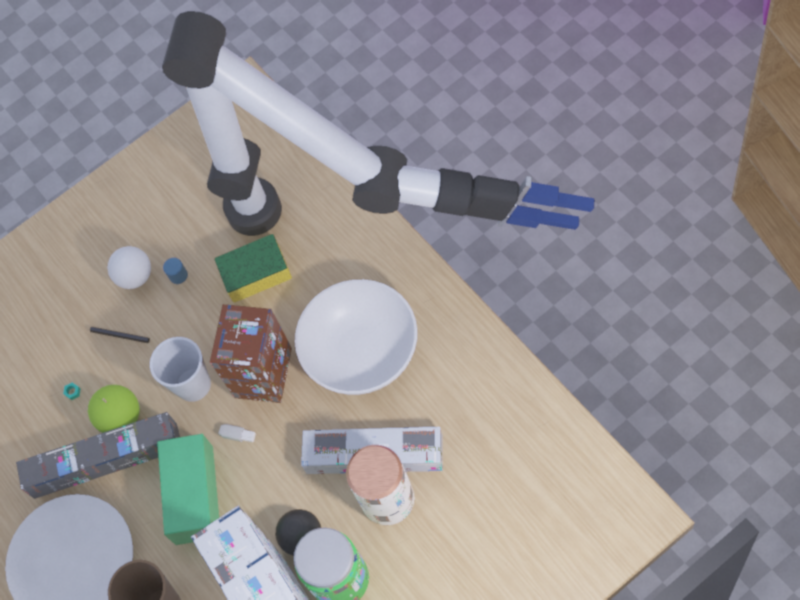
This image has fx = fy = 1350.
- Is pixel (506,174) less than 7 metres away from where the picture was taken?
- yes
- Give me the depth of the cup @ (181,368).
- 1.76 metres.
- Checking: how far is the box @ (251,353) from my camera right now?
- The camera is 1.63 metres from the box @ (251,353).
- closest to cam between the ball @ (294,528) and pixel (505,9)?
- The ball @ (294,528).
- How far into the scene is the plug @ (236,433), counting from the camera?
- Estimated at 1.71 metres.
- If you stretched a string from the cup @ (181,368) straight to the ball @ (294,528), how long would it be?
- They're about 0.28 metres apart.
